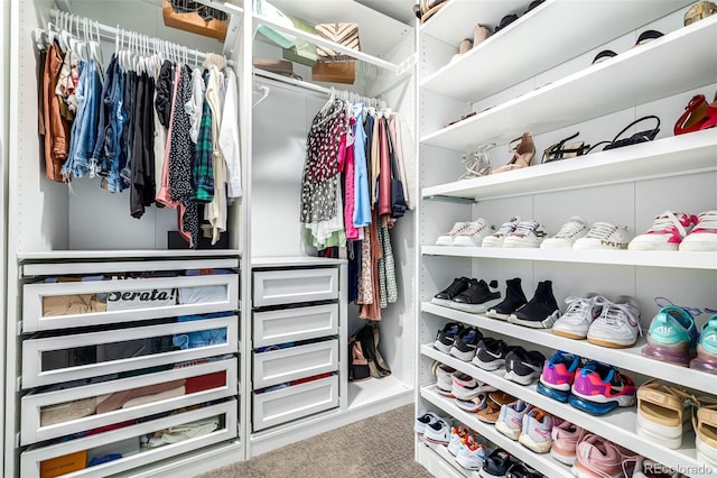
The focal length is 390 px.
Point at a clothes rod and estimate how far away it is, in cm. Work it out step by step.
Pixel: (114, 33)
Endpoints: (49, 12), (233, 64)
Apparent size = √((233 - 49)² + (64 - 12)²) = 191 px
Actual size ≈ 76.2 cm
Depth = focal length · actual size / apparent size = 390 · 76.2 / 191 = 155.6 cm
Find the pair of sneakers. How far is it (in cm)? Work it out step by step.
Pixel: (588, 236)
Endpoints: (542, 241), (629, 235)
Apparent size = √((629 - 542)² + (241 - 235)²) = 87 px
Actual size ≈ 25.2 cm
Depth = focal length · actual size / apparent size = 390 · 25.2 / 87 = 113.0 cm
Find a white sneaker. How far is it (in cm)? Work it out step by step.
Pixel: (664, 232)
Endpoints: (630, 249), (695, 217)
Apparent size = √((695 - 630)² + (249 - 217)²) = 72 px
Actual size ≈ 18.4 cm
Depth = focal length · actual size / apparent size = 390 · 18.4 / 72 = 99.7 cm
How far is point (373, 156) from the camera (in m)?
1.915
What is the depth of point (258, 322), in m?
1.635
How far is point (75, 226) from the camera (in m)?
1.752
